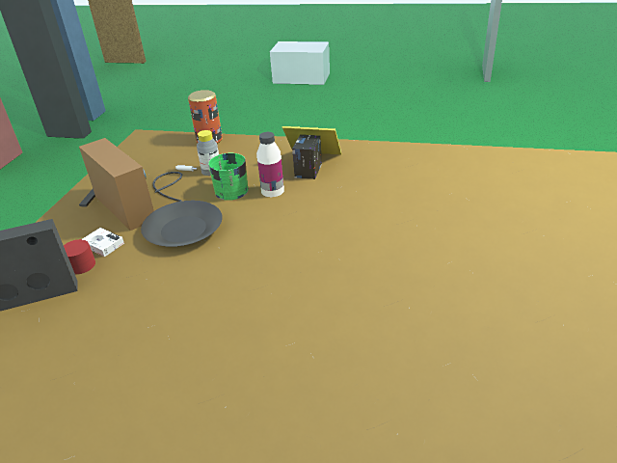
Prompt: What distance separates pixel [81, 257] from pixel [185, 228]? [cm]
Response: 19.7

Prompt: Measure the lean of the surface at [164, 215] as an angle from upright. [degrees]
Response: 62

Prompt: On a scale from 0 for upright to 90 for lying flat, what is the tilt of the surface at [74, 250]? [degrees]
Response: 89

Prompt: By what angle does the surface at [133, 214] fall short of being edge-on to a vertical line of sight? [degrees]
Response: 0

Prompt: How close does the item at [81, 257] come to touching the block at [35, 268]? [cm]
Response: 1.8

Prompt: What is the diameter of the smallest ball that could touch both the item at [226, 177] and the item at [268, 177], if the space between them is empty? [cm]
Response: 2.6

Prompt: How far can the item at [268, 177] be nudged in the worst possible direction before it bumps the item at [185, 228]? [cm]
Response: 11.1

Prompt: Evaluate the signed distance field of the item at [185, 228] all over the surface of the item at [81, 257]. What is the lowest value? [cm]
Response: 9.2

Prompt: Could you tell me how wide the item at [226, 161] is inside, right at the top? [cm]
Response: 7.4

